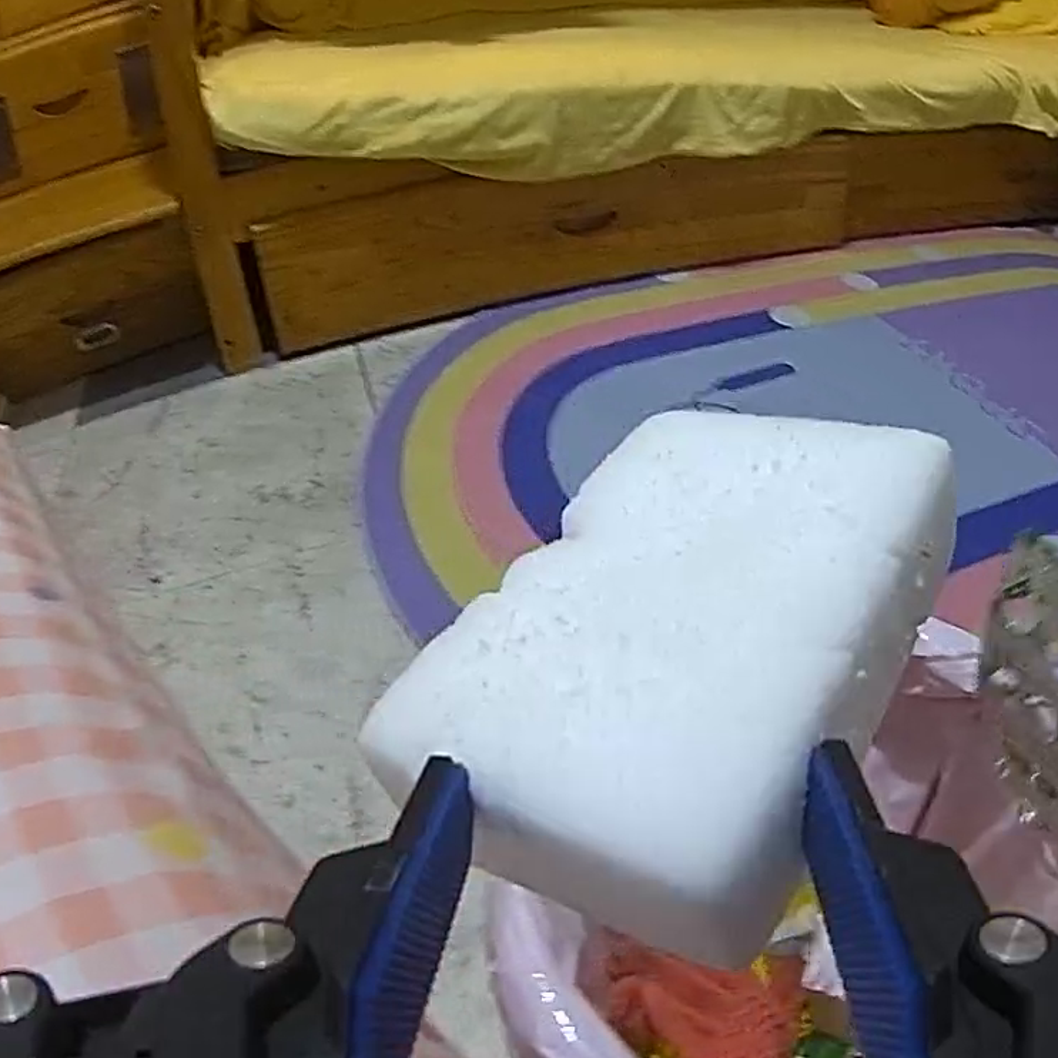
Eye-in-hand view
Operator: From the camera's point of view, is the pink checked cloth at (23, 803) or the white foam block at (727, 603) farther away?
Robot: the pink checked cloth
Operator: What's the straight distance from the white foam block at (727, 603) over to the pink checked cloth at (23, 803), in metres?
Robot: about 0.169 metres
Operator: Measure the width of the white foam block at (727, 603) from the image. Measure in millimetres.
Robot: about 65 millimetres
